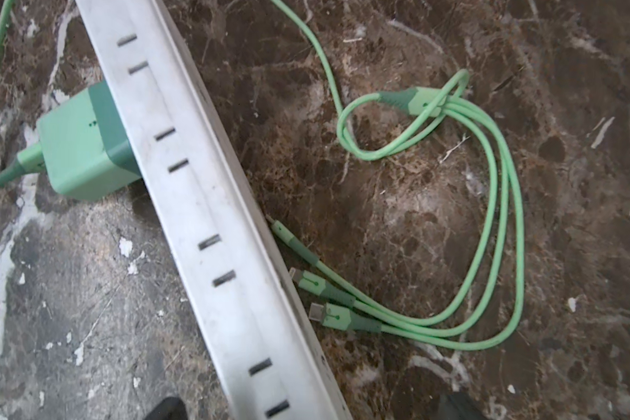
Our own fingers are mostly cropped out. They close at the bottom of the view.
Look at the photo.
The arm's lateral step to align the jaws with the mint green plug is 10.5 cm left.
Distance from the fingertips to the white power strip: 6.9 cm.
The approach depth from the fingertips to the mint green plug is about 9.2 cm.
